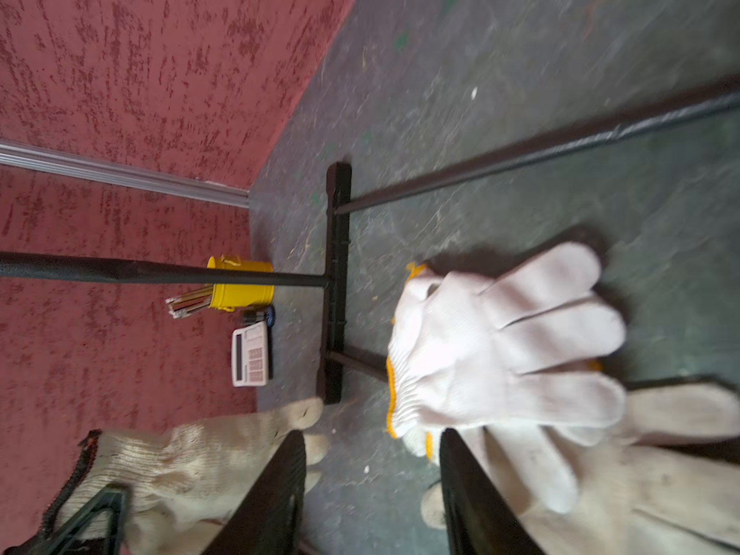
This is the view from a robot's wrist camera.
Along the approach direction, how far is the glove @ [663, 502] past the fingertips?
About 1.1 inches
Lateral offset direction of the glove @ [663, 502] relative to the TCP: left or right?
Right
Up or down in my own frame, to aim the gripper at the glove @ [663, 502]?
Down
